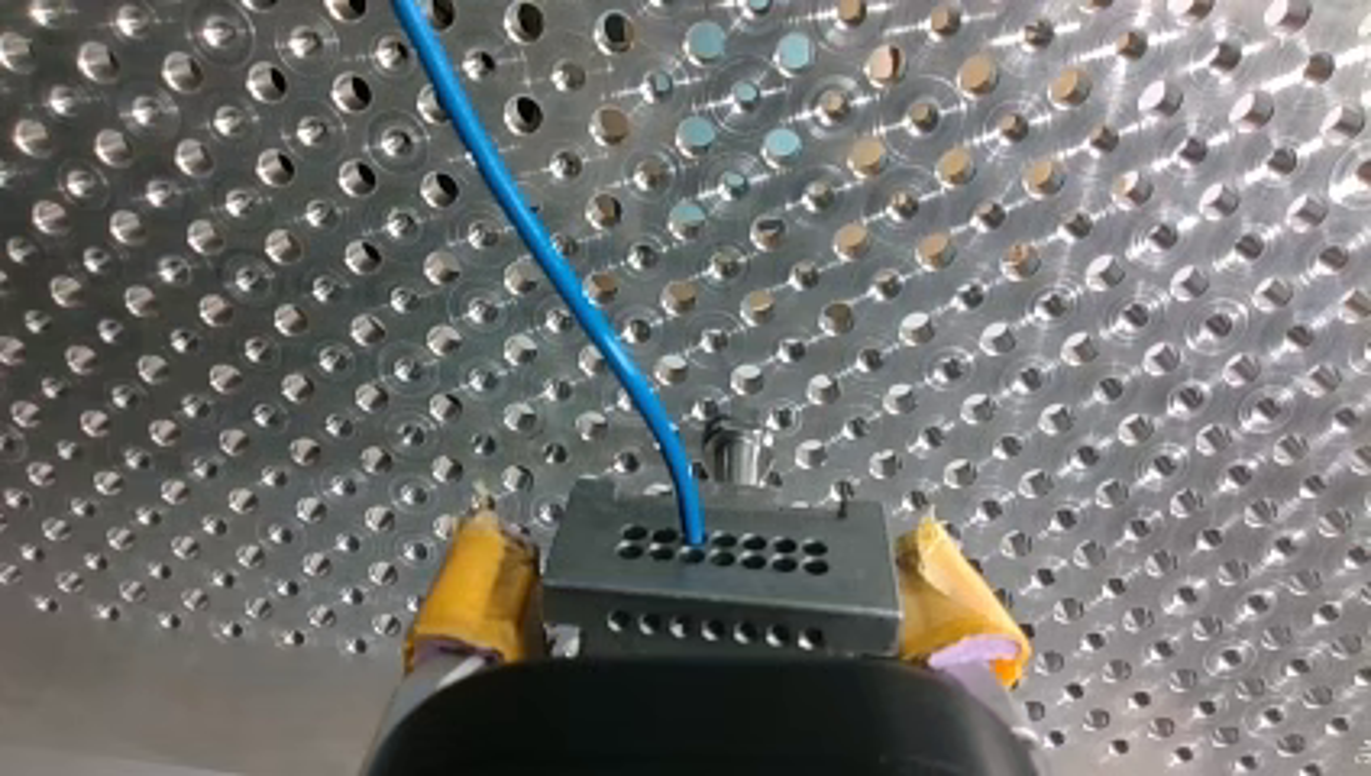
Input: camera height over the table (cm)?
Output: 22.8 cm
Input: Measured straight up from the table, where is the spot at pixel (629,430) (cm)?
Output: 0.0 cm
